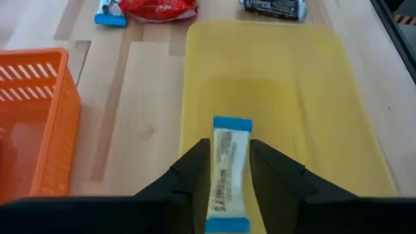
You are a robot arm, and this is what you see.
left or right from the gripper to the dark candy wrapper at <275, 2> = right
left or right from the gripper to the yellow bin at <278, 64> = right
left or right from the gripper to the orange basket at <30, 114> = left
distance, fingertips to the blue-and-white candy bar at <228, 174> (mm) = 67
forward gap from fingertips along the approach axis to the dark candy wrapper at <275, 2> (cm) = 22
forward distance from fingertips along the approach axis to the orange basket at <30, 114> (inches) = 4
